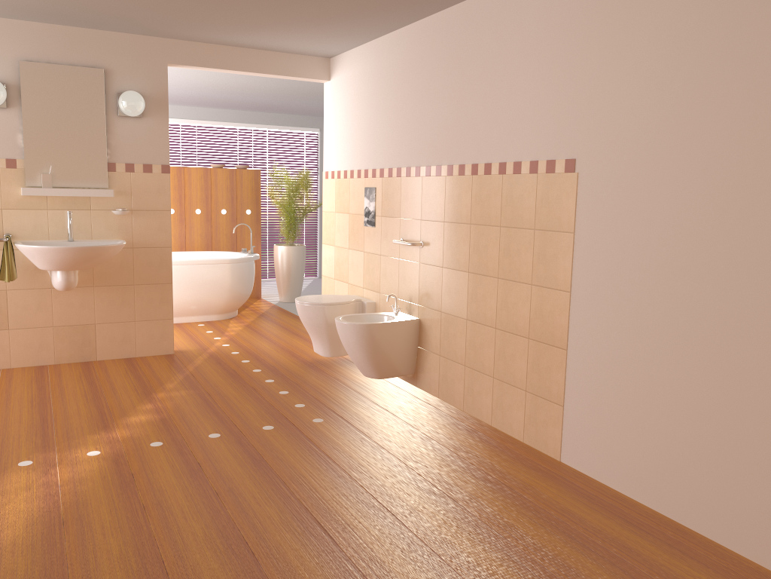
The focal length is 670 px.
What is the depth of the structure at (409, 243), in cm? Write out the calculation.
Opposite edges: (392, 240), (423, 244)
True span ≈ 19.8 cm
Span in pixels = √((423 - 392)² + (244 - 240)²) = 31 px
Distance = focal length · true span / span in pixels = 670 · 19.8 / 31 = 427.9 cm
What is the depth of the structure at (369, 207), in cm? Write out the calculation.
Opposite edges: (370, 187), (369, 226)
True span ≈ 28.1 cm
Span in pixels = √((370 - 369)² + (226 - 187)²) = 39 px
Distance = focal length · true span / span in pixels = 670 · 28.1 / 39 = 482.7 cm
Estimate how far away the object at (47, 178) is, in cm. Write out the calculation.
Opposite edges: (49, 165), (50, 188)
True span ≈ 14.9 cm
Span in pixels = √((50 - 49)² + (188 - 165)²) = 23 px
Distance = focal length · true span / span in pixels = 670 · 14.9 / 23 = 434.0 cm
